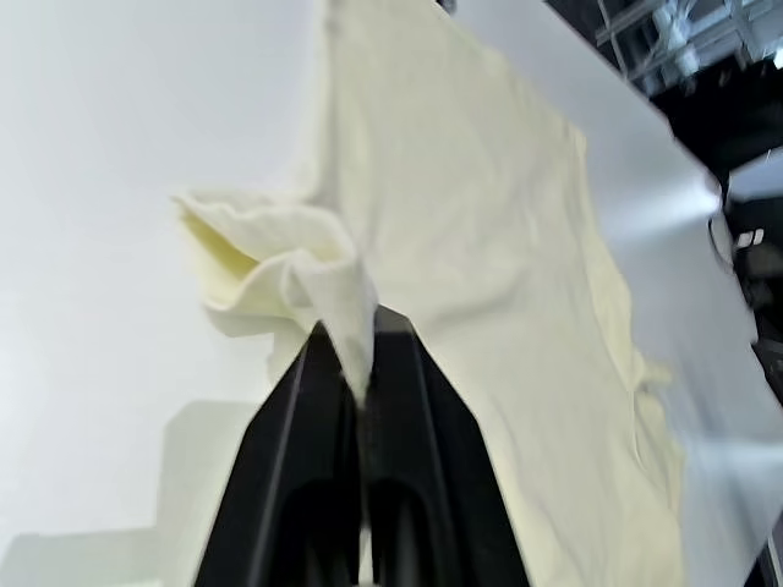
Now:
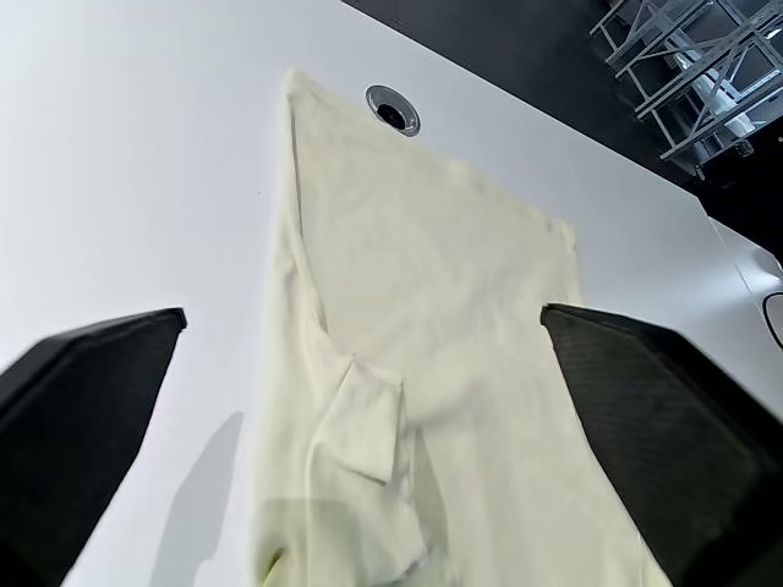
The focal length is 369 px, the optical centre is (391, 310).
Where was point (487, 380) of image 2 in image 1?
[526, 276]
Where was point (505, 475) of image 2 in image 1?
[544, 358]
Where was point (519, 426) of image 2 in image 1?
[551, 317]
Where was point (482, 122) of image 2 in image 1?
[501, 4]
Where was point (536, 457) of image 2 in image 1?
[564, 345]
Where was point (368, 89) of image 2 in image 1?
out of view
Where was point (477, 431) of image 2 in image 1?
[522, 320]
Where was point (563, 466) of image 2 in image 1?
[582, 352]
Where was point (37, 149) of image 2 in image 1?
out of view
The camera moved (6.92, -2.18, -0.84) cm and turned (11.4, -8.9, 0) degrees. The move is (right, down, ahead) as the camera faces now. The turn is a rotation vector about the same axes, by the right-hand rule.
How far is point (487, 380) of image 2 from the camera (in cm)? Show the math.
Same point in image 1: (526, 276)
Lens distortion: small
Without the rotation = (526, 276) rotated by (-11.4, 8.9, 0) degrees = (596, 350)
Parallax in x = 596 - 487 = 109 px
Pixels from centre = 596 - 391 = 205 px
Depth = (focal length * move right - pixels from centre * move ahead) / parallax = (369 * 6.92 - 205 * (-0.84)) / 109 = (2553.48 - (-172.2)) / 109 = 2725.68 / 109 = 25.0 cm
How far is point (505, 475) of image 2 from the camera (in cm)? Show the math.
Same point in image 1: (544, 358)
Lens distortion: small
Without the rotation = (544, 358) rotated by (-11.4, 8.9, 0) degrees = (627, 444)
Parallax in x = 627 - 505 = 122 px
Pixels from centre = 627 - 391 = 236 px
Depth = (focal length * move right - pixels from centre * move ahead) / parallax = (369 * 6.92 - 236 * (-0.84)) / 122 = (2553.48 - (-198.24)) / 122 = 2751.72 / 122 = 22.6 cm
